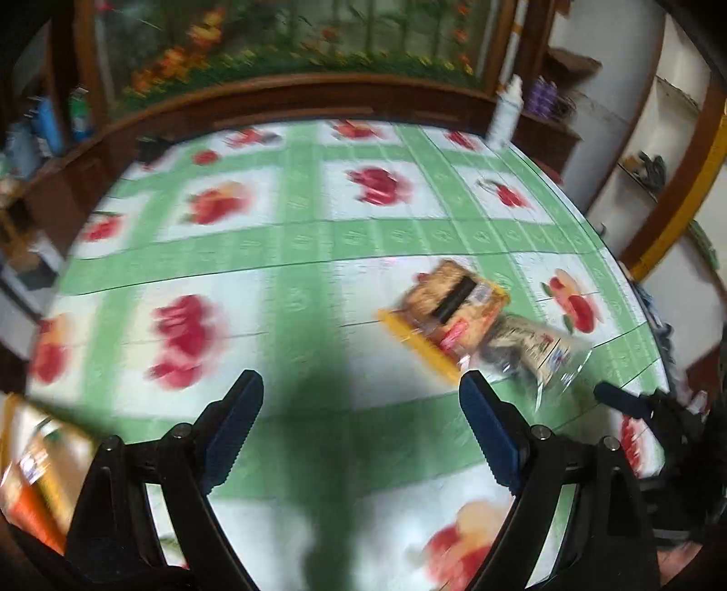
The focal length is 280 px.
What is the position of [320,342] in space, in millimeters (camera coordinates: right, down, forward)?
(-30, 32, 206)

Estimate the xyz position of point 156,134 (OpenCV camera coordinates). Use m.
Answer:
(-0.843, -0.686, 0.774)

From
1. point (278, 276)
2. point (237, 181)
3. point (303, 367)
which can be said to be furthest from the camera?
point (237, 181)

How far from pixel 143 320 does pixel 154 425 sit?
9.8 centimetres

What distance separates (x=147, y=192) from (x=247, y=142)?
18.4 centimetres

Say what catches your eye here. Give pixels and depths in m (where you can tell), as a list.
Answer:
- white bottle [507,112]: 0.383 m
- clear crinkly snack bag [532,350]
- flower painting [291,55]
- fruit-print green tablecloth [296,246]: 0.258 m

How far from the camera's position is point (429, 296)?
0.21 meters

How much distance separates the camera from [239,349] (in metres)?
0.20

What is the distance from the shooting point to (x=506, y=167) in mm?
419

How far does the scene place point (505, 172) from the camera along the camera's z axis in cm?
40.3

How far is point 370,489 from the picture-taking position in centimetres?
14.9

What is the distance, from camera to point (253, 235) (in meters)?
0.26

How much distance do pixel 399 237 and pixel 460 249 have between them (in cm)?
6.5

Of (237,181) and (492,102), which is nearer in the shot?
(237,181)

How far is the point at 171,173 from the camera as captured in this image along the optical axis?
1.099 ft

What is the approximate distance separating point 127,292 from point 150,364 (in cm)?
9.5

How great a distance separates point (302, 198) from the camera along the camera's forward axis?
0.30 meters

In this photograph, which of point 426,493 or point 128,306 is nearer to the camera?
point 426,493
